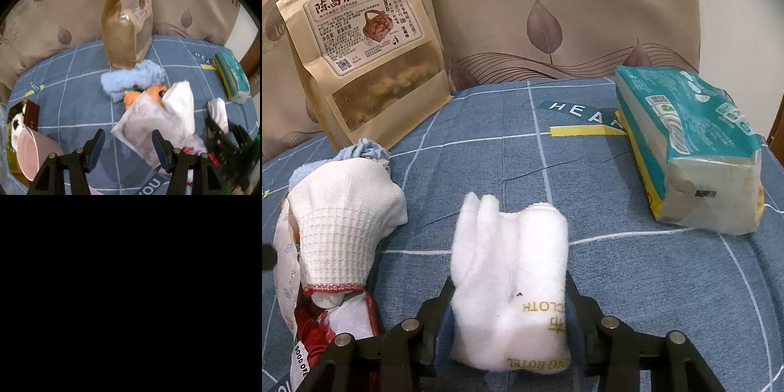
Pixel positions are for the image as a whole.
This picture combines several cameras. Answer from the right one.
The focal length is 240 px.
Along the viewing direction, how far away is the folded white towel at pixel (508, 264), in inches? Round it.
4 in.
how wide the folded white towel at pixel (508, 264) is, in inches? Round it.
2 in.
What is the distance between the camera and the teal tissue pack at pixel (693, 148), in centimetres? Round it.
10 cm.
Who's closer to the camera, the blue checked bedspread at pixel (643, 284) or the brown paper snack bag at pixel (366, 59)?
The blue checked bedspread.
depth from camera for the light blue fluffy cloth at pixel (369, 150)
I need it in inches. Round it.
7 in.
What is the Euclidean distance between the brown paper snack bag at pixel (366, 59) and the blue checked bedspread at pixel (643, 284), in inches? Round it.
12 in.
